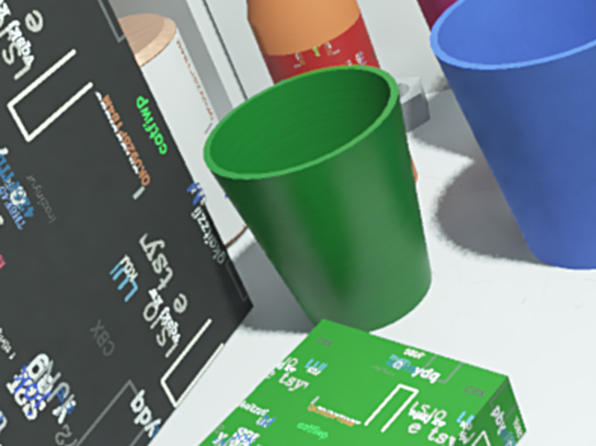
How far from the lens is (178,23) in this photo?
604 mm

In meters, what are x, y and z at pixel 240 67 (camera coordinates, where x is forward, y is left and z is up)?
(0.607, 0.032, 0.087)

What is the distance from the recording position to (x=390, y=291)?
435 millimetres

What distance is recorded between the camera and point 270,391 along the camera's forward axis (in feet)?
1.29

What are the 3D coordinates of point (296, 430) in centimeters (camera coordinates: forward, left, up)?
(37.1, 0.1, -7.0)

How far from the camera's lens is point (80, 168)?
40.1 centimetres

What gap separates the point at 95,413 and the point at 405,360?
4.70 inches

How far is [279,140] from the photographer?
46.4cm

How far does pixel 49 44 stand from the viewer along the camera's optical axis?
0.39 meters

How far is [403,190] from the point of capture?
420mm

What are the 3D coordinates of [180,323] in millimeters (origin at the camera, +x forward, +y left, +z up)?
(448, 48, -41)

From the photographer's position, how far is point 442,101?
0.58 meters

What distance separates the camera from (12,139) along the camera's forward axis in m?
0.38
